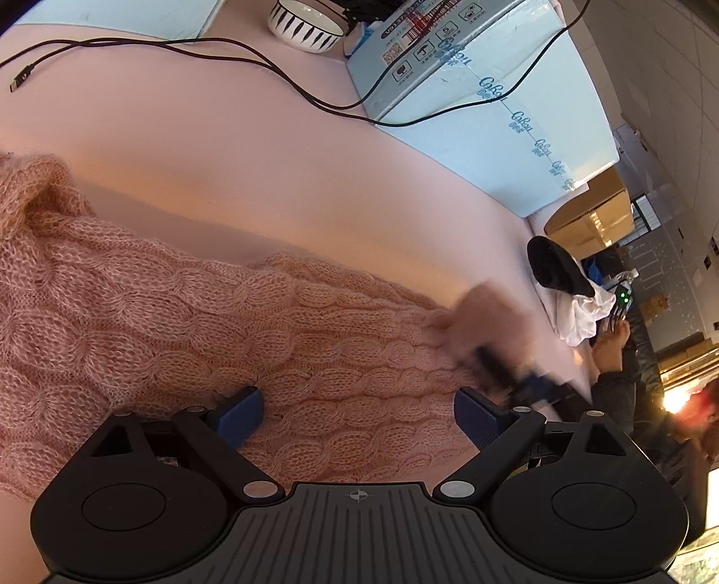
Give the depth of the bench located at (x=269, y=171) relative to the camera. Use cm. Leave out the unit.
22.9
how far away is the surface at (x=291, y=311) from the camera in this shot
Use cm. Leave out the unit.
15.1
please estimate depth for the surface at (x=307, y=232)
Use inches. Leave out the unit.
9.0
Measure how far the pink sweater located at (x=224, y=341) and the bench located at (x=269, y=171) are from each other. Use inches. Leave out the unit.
6.1
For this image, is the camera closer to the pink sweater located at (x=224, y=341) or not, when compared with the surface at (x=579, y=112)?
yes
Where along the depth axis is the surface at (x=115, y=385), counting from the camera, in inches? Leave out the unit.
3.5
